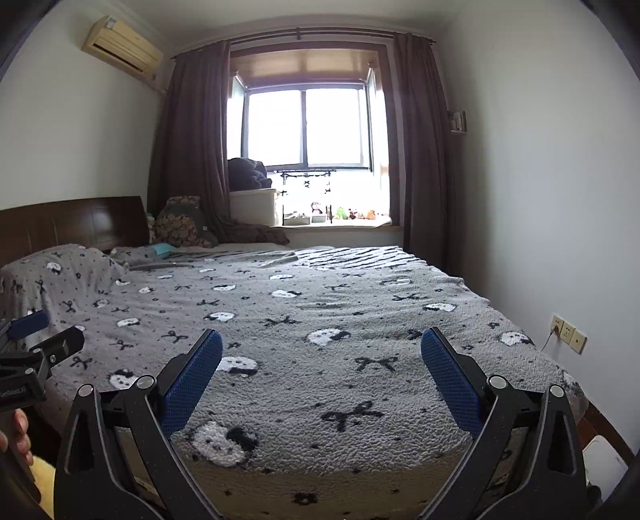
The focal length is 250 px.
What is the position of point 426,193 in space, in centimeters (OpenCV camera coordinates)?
(80.8, -52.7, 169.1)

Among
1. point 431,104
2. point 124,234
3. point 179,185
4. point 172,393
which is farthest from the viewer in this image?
point 179,185

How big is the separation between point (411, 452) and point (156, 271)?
52.91 inches

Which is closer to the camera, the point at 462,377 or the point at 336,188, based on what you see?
the point at 462,377

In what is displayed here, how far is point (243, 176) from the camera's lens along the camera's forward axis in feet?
6.174

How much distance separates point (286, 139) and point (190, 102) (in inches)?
45.06

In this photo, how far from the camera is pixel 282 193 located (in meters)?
2.036

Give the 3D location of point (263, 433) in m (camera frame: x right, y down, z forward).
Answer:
(-0.075, 0.229, 0.270)

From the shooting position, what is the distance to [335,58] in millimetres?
2096

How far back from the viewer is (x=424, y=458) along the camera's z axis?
211mm

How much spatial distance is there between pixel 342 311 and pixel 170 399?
617 millimetres

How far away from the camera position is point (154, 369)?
15.04 inches

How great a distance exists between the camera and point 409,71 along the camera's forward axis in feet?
4.951

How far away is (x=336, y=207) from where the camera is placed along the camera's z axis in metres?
2.552

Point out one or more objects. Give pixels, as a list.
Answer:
- white wall [540,200]

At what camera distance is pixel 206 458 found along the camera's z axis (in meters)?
0.221

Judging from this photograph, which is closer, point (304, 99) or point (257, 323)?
point (257, 323)

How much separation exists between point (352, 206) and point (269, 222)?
101.4 centimetres
